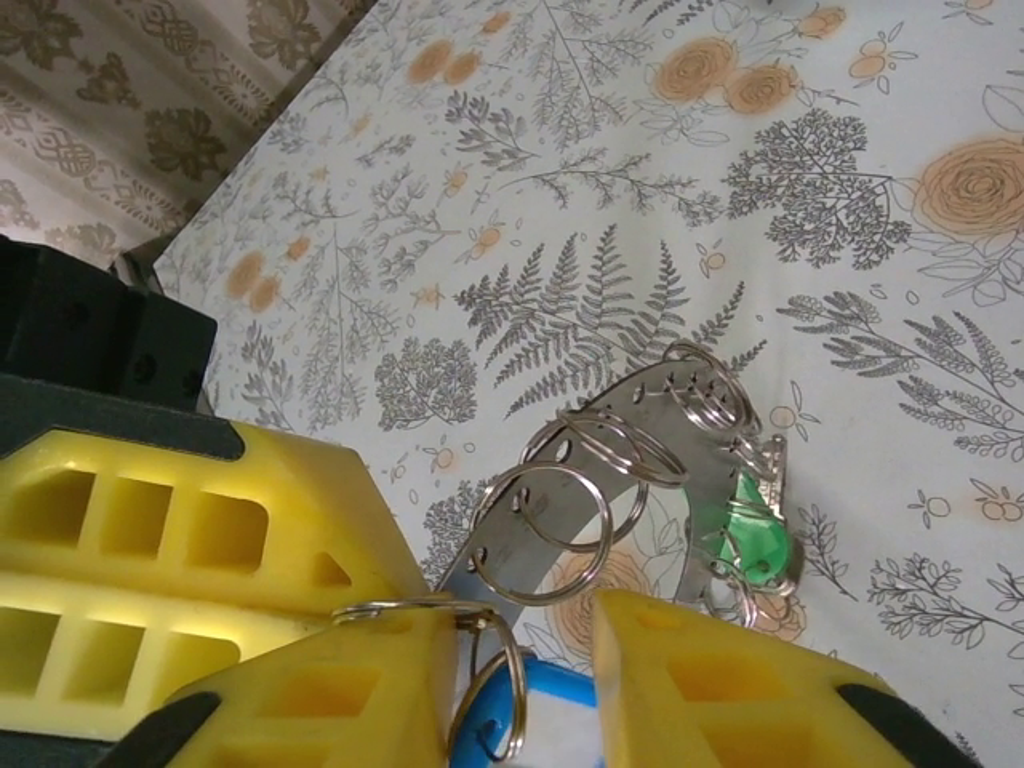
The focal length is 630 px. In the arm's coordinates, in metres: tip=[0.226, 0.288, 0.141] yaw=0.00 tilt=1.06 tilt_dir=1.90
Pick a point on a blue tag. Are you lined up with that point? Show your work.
Blue tag: pixel (552, 712)
Spot straight below the gripper: (732, 684)
Offset right in the picture ≈ -0.062 m
Offset up in the picture ≈ -0.005 m
Picture right, in the arm's axes = (cos(yaw), sin(yaw)) = (cos(0.00), sin(0.00)) = (1.000, 0.000)
Picture up, in the arm's axes = (-sin(yaw), cos(yaw)) = (0.000, 1.000)
Move = offset right · picture right + offset up · picture up = -0.062 · (1.000, 0.000) + (-0.005) · (0.000, 1.000) = (-0.062, -0.005) m
Target = tip + move = (0.226, 0.288) + (-0.062, -0.005) = (0.164, 0.283) m
Length of the move = √((-0.062)² + (-0.005)²) = 0.062 m
Lined up (within 0.02 m)? 0.062 ≥ 0.02, so no
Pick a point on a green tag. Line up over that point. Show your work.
Green tag: pixel (749, 541)
Spot straight below the gripper: (732, 684)
Offset right in the picture ≈ 0.015 m
Offset up in the picture ≈ 0.038 m
Picture right, in the arm's axes = (cos(yaw), sin(yaw)) = (cos(0.00), sin(0.00)) = (1.000, 0.000)
Picture up, in the arm's axes = (-sin(yaw), cos(yaw)) = (0.000, 1.000)
Move = offset right · picture right + offset up · picture up = 0.015 · (1.000, 0.000) + 0.038 · (0.000, 1.000) = (0.015, 0.038) m
Target = tip + move = (0.226, 0.288) + (0.015, 0.038) = (0.241, 0.326) m
Length of the move = √(0.015² + 0.038²) = 0.041 m
Lined up before moving (within 0.02 m)? 0.041 ≥ 0.02, so no
